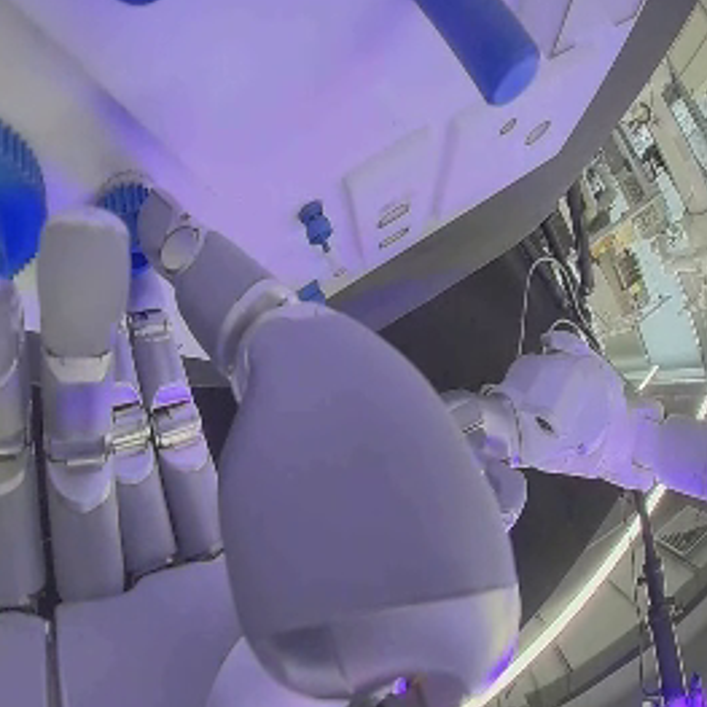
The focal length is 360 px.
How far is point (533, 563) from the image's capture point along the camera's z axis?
49.04 inches

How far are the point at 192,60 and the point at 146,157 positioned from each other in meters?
0.042

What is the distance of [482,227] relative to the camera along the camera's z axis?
16.75 inches

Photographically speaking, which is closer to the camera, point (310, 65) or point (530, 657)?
point (310, 65)

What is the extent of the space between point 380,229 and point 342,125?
0.104 meters

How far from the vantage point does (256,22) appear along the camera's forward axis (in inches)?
2.70

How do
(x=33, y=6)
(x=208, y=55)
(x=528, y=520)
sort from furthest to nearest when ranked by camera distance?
(x=528, y=520) → (x=208, y=55) → (x=33, y=6)

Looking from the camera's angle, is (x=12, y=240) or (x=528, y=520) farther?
(x=528, y=520)

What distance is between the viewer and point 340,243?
0.245m

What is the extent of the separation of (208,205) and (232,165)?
34 mm

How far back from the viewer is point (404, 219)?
24.8cm

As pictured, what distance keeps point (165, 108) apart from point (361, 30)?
0.186 ft

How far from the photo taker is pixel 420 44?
10.6 cm

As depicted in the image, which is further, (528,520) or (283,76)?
(528,520)

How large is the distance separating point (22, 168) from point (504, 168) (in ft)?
0.990

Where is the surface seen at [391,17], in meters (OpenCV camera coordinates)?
(0.016, -0.076, 0.088)

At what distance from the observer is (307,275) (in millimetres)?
269

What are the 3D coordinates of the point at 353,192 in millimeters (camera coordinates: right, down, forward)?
(2, -66, 182)

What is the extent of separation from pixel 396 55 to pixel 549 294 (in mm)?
825

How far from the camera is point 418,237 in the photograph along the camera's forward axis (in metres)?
0.322

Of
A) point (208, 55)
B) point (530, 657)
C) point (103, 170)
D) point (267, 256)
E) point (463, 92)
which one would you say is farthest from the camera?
point (530, 657)

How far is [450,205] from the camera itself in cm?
28.1

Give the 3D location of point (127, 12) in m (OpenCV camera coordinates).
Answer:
(-0.039, -0.054, 0.048)
